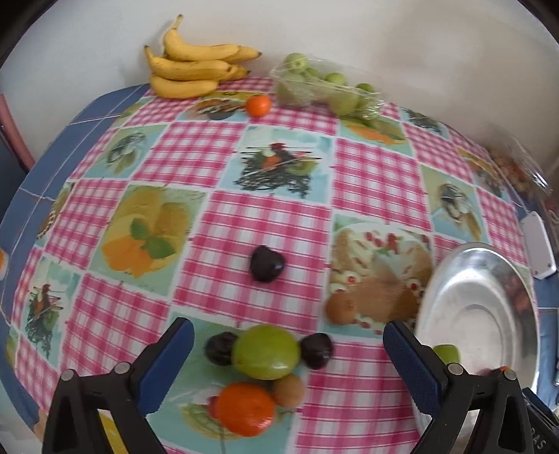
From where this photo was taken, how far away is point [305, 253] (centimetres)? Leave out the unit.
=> 20.0
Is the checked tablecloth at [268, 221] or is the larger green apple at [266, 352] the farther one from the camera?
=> checked tablecloth
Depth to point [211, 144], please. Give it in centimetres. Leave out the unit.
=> 27.6
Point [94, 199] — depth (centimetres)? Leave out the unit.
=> 23.0
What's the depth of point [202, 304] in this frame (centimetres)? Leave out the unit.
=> 17.2
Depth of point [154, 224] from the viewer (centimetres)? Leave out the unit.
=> 21.1
